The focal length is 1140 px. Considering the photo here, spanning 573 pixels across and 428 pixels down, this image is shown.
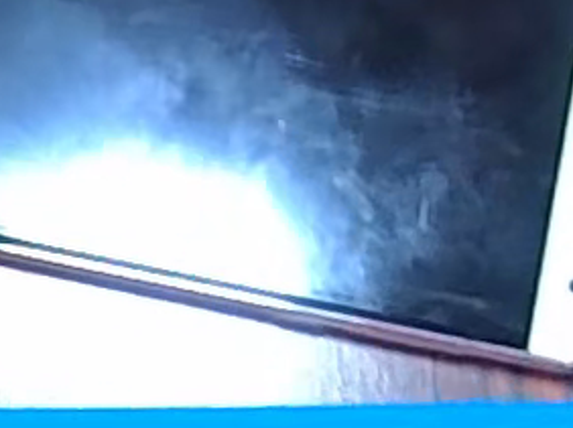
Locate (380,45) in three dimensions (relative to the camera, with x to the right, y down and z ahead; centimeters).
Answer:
(1.6, -2.9, 19.8)

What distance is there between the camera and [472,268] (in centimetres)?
18.7

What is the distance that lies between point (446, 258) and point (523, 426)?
3.1 centimetres

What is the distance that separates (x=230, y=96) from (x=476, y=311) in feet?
0.180

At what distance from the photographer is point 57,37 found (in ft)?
0.660

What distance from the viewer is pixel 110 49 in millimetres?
199

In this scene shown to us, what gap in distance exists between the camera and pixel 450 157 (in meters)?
0.191

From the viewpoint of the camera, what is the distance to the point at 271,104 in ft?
0.642

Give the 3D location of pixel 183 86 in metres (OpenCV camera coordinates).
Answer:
(-0.017, -0.022, 0.197)

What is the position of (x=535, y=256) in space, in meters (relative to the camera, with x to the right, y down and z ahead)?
(0.041, 0.007, 0.188)

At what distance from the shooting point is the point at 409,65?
0.643ft

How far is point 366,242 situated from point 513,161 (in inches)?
1.09

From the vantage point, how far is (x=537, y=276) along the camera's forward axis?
0.612ft

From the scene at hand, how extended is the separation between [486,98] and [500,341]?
0.041 m

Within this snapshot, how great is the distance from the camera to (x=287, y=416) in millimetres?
187

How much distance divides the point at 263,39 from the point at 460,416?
0.072 m

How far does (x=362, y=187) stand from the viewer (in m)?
0.190

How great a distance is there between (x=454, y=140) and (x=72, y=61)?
0.219ft
